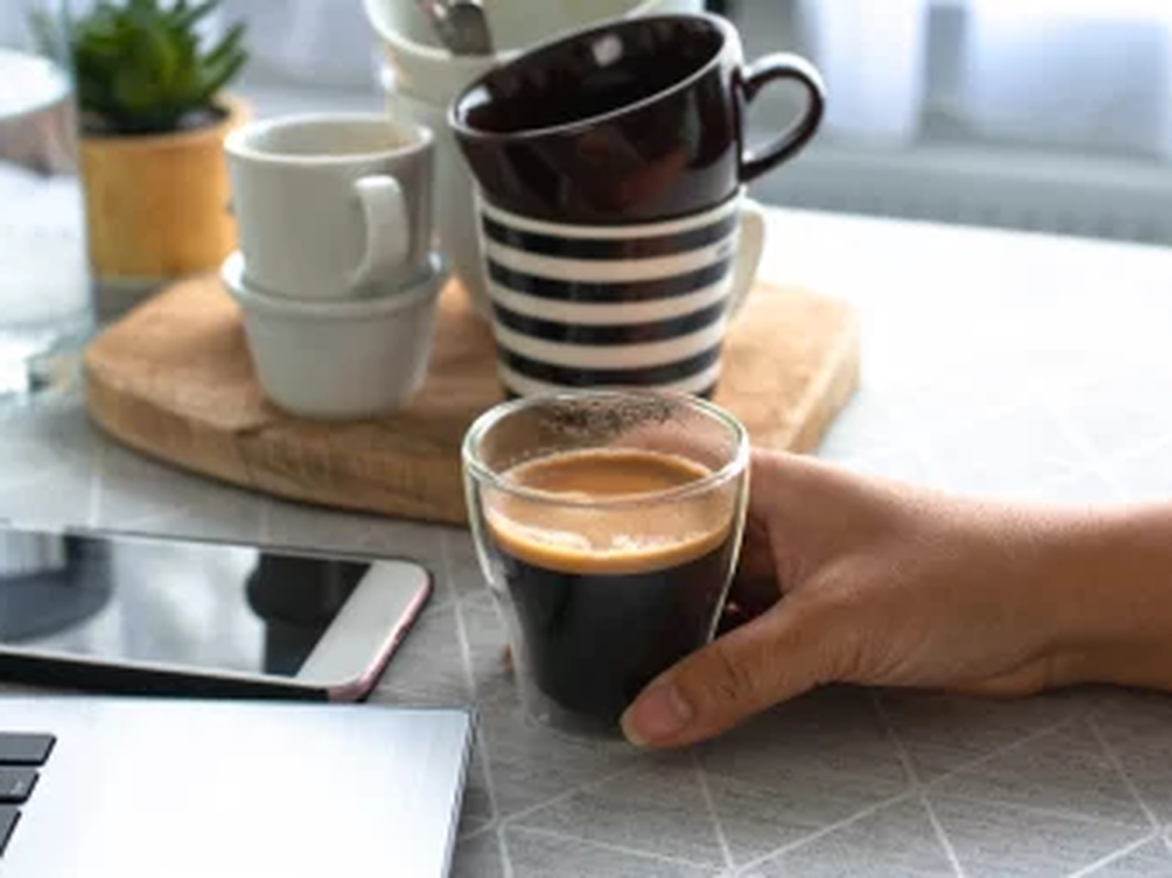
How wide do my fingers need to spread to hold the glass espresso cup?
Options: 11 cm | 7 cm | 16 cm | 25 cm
7 cm
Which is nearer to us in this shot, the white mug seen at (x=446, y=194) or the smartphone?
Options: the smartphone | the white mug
the smartphone
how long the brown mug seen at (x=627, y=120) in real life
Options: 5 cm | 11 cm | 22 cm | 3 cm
11 cm
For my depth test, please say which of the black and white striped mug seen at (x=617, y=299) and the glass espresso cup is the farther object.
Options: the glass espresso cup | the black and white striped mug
the black and white striped mug
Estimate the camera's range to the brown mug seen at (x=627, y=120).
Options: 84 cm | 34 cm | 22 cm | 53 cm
84 cm
